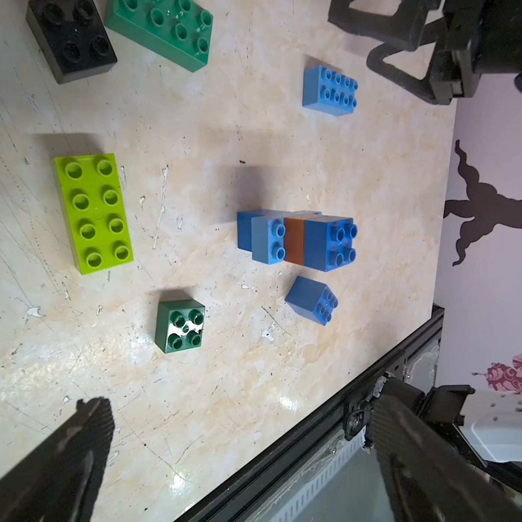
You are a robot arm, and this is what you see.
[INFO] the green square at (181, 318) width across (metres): 0.035
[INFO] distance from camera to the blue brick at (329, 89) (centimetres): 28.7
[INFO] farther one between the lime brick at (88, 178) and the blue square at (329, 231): blue square
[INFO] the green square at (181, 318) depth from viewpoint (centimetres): 21.8
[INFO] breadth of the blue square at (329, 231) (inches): 1.4
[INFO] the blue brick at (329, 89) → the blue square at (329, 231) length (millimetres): 169
